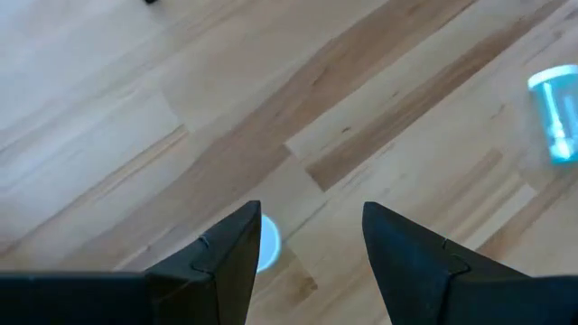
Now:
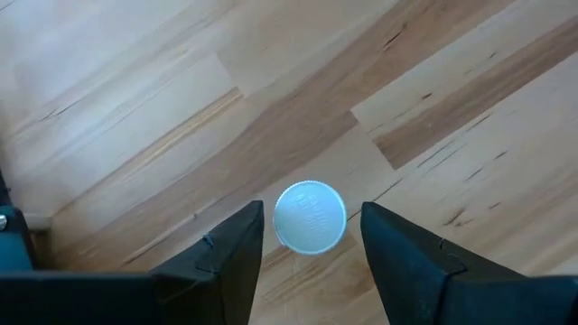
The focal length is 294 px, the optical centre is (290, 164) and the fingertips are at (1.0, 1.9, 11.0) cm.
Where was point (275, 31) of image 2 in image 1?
[217, 72]
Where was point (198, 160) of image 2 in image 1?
[149, 193]
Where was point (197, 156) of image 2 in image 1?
[148, 190]
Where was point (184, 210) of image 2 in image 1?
[138, 242]
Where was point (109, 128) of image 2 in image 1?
[55, 167]
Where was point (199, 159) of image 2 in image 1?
[150, 192]
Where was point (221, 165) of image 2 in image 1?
[172, 197]
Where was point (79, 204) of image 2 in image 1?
[25, 244]
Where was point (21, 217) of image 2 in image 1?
out of view
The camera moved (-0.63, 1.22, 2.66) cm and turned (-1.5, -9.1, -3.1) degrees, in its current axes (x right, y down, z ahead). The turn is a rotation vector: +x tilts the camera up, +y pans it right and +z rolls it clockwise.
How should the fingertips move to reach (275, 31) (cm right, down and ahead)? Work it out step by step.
Same point in image 1: (217, 72)
Lens distortion: small
With the camera's turn undone = (217, 72) rotated by (1.5, 9.1, 3.1) degrees = (270, 63)
Parallax in y = 63 - 31 = 32 px
Pixels from centre = 63 - 164 = -101 px
Depth = (focal length × move down - pixels from centre × move ahead) / parallax = (294 × 1.22 - (-101) × 2.66) / 32 = (358.68 - (-268.66)) / 32 = 627.34 / 32 = 19.6 cm
Right of the camera = (x - centre x) × depth / focal length = (275 - 290) × 19.6 / 294 = -1.0 cm
Down from the camera = (y - centre y) × depth / focal length = (31 - 164) × 19.6 / 294 = -8.9 cm
Offset = (right, down, depth) - fingertips = (-1.0, -8.9, 19.6) - (1.0, 1.9, 11.0) = (-2.0, -10.8, 8.6) cm
If I closed now, would that point be between the fingertips? no
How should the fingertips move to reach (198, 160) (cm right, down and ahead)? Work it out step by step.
Same point in image 1: (149, 193)
Lens distortion: small
With the camera's turn undone = (149, 193) rotated by (1.5, 9.1, 3.1) degrees = (202, 178)
Parallax in y = 178 - 160 = 18 px
Pixels from centre = 178 - 164 = 14 px
Depth = (focal length × move down - pixels from centre × move ahead) / parallax = (294 × 1.22 - 14 × 2.66) / 18 = (358.68 - 37.24) / 18 = 321.44 / 18 = 17.9 cm
Right of the camera = (x - centre x) × depth / focal length = (198 - 290) × 17.9 / 294 = -5.6 cm
Down from the camera = (y - centre y) × depth / focal length = (160 - 164) × 17.9 / 294 = -0.2 cm
Offset = (right, down, depth) - fingertips = (-5.6, -0.2, 17.9) - (1.0, 1.9, 11.0) = (-6.6, -2.1, 6.9) cm
If I closed now, would that point be between the fingertips? no
